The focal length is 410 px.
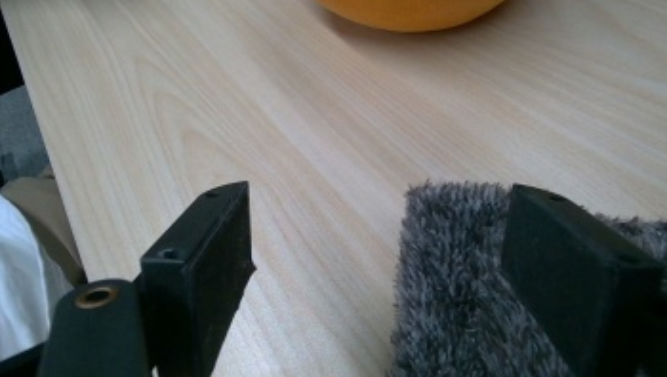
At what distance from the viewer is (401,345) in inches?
4.76

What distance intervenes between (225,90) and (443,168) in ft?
0.40

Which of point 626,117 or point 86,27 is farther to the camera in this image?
point 86,27

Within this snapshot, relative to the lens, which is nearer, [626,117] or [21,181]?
[626,117]

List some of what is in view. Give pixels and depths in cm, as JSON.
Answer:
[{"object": "grey fuzzy cloth", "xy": [465, 313], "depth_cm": 12.0}]

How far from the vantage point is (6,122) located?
1477 mm

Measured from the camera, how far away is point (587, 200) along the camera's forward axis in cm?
14.3

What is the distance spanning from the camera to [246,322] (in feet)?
0.49

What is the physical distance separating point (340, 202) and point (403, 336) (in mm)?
60

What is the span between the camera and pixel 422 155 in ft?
0.55

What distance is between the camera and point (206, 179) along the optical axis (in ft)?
0.62

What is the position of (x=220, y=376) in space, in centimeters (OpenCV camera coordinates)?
(-3.8, 6.4, 14.1)

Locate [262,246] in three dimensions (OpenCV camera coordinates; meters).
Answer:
(-0.028, 0.023, 0.164)

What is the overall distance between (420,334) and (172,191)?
12.8 cm

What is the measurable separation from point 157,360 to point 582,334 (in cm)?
7.0

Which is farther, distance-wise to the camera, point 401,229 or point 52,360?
point 401,229

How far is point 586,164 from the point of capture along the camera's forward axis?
14.9 cm

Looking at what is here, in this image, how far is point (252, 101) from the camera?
0.21 metres
